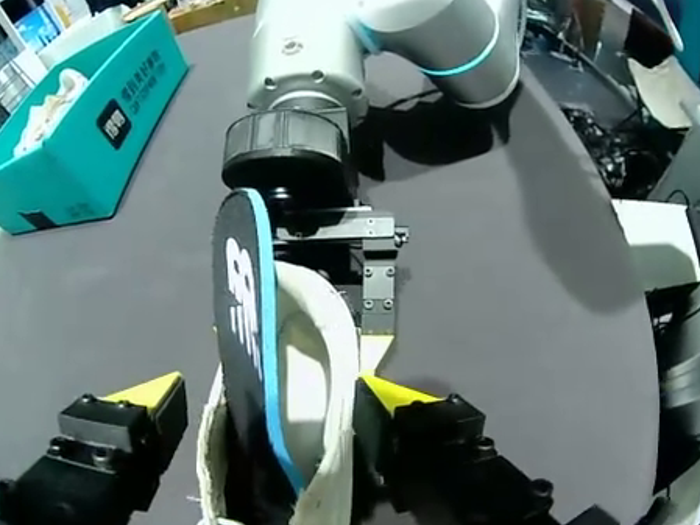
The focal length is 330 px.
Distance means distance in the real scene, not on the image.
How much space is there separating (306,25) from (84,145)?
285 millimetres

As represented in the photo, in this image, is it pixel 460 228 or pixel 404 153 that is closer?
pixel 460 228

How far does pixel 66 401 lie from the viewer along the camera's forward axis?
22.4 centimetres

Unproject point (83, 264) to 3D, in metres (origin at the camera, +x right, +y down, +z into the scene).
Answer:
(-0.319, 0.003, 0.304)

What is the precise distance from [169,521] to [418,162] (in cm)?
41.3

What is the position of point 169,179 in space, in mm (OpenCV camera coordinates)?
(-219, -103, 353)

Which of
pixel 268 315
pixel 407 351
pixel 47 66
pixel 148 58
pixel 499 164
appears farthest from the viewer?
pixel 47 66

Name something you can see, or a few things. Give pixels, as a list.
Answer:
- blue insole (245,304)

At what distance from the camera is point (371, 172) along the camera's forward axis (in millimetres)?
331

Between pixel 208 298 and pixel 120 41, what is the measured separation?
21.46 inches

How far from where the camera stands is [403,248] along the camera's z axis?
0.287 m

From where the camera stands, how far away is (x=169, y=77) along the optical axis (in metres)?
0.433

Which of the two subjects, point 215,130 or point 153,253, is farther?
point 215,130

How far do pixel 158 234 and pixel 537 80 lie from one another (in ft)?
1.931

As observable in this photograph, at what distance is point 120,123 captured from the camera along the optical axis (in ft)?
1.090

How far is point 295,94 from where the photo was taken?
205mm

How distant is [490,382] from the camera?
8.98 inches

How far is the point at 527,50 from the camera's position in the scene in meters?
0.458
